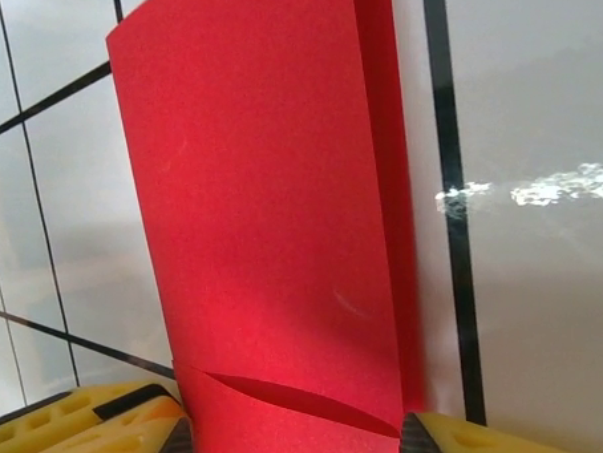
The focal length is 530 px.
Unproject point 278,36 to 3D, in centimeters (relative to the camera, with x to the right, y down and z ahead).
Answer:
(-0.5, -3.9, 10.9)

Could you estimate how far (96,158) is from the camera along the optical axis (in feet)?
0.59

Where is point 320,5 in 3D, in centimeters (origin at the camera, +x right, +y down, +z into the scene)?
(0.4, -4.1, 10.0)

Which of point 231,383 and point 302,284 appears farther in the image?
point 231,383

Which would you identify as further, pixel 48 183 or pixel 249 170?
pixel 48 183

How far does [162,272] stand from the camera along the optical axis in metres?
0.16

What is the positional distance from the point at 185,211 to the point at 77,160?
2.84 inches

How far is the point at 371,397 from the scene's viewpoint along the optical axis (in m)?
0.11

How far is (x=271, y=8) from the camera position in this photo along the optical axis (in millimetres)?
109

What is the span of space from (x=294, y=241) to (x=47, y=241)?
0.529 feet

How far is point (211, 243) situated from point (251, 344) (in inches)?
1.12

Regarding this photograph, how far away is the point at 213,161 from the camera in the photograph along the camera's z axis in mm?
132

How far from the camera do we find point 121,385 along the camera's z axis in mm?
175

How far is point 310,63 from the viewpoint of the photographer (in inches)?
4.08

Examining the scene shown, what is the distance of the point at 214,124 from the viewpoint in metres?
0.13

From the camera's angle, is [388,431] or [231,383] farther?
[231,383]

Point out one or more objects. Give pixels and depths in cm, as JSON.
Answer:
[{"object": "red sheet", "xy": [259, 215], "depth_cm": 12.2}]

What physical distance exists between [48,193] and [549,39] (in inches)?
7.96
